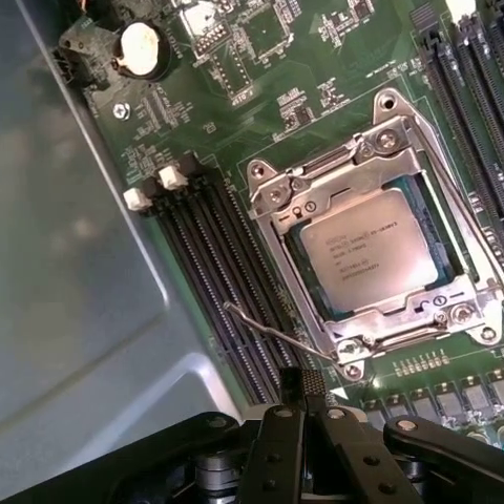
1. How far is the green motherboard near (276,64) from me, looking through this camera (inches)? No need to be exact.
6 inches or so.
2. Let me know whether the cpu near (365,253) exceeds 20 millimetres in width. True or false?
True.
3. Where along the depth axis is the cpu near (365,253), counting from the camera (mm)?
It's about 156 millimetres away.
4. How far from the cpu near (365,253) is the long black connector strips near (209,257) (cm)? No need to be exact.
roughly 7 centimetres
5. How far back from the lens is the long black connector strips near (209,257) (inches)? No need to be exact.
Close to 7 inches.
